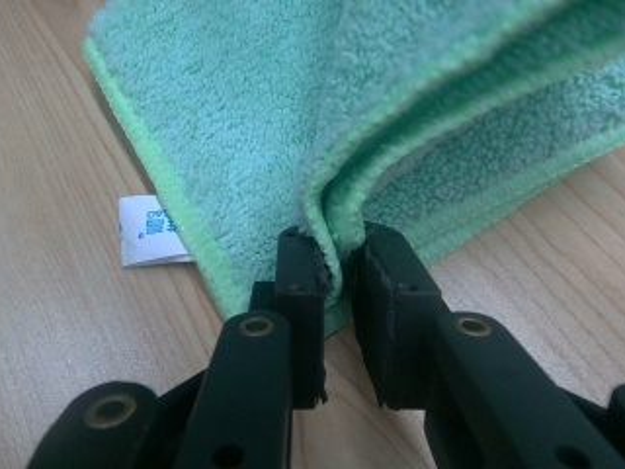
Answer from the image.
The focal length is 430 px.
viewer distance to the cloth at (278, 108):
4.3 inches
the white care label depth (from camera):
4.8 inches
